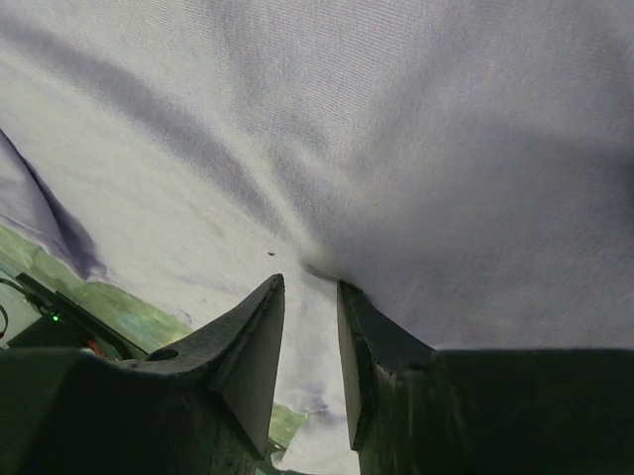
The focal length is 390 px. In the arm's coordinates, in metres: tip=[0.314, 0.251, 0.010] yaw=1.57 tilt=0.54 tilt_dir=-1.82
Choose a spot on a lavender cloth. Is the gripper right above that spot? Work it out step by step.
Lavender cloth: pixel (430, 152)
Where the gripper would land: (312, 282)
Gap right in the image ≈ 0.035 m
Gap up in the image ≈ 0.068 m
Image right, in the arm's axes = (cos(yaw), sin(yaw)) = (cos(1.57), sin(1.57)) = (0.001, 1.000)
Image up, in the arm's axes = (-sin(yaw), cos(yaw)) = (-1.000, 0.001)
Move = gap right × image right + gap up × image up = 0.035 × (0.001, 1.000) + 0.068 × (-1.000, 0.001) = (-0.068, 0.035) m
New position = tip + move = (0.314, 0.251) + (-0.068, 0.035) = (0.246, 0.286) m
Length of the move = √((-0.068)² + 0.035²) = 0.076 m
Lined up (within 0.02 m)? 0.076 ≥ 0.02, so no
